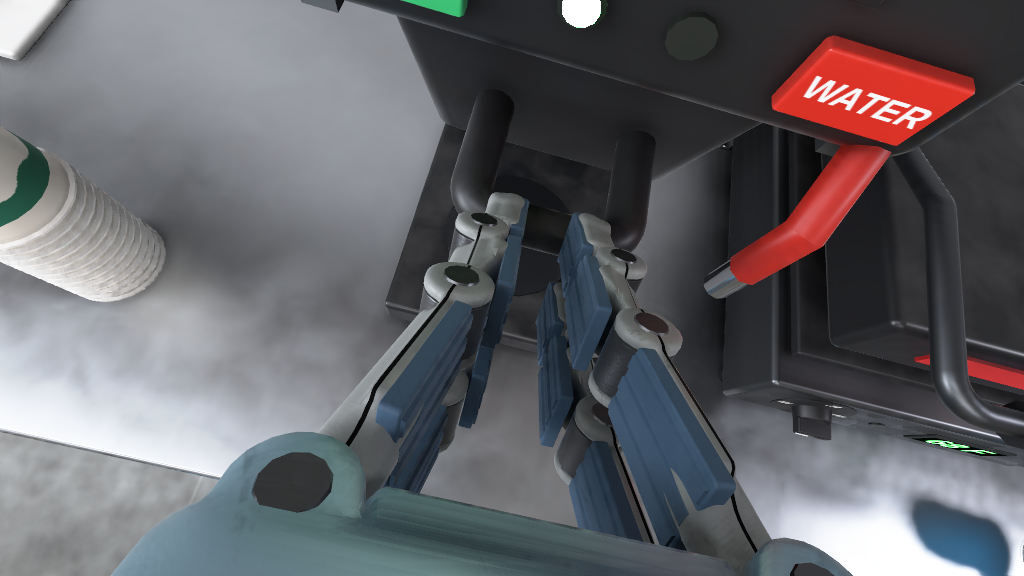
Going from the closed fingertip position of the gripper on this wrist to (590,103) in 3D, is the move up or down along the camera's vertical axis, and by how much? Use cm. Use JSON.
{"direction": "up", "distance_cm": 7.5}

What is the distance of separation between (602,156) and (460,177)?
8.9 cm

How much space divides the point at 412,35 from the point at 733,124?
0.412 feet

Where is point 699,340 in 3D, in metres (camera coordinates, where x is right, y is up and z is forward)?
(0.213, -0.060, 0.514)

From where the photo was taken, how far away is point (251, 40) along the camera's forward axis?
22.02 inches

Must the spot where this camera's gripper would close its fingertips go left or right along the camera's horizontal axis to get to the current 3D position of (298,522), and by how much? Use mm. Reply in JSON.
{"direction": "left", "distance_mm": 27}

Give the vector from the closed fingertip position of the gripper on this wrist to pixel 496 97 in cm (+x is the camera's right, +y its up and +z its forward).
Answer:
(-1.3, 7.4, 2.6)

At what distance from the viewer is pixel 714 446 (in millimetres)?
72

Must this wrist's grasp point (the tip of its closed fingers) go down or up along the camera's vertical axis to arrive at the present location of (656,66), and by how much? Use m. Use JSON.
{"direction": "up", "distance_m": 0.065}

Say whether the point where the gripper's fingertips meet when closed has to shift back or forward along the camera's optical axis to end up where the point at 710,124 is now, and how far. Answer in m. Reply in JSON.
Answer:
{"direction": "forward", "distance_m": 0.027}

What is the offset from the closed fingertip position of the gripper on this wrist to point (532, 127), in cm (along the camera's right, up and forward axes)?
(0.3, 7.5, 6.1)

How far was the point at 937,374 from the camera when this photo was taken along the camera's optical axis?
0.26 m

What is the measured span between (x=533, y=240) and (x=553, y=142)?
0.08 m

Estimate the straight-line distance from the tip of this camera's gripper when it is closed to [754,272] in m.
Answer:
0.08

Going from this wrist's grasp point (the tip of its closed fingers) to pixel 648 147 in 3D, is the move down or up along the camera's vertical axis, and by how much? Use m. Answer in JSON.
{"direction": "up", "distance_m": 0.056}

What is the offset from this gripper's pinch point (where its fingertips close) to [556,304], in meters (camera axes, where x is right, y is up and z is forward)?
(0.009, -0.005, 0.006)

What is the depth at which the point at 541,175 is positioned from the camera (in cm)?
50.9

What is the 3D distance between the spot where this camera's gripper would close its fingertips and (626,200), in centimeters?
5.3

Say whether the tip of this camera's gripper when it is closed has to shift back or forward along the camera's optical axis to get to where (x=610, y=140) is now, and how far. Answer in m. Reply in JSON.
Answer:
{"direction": "forward", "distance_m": 0.056}

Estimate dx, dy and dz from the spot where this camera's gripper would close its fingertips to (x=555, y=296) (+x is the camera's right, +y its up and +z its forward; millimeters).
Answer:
(9, -2, 10)
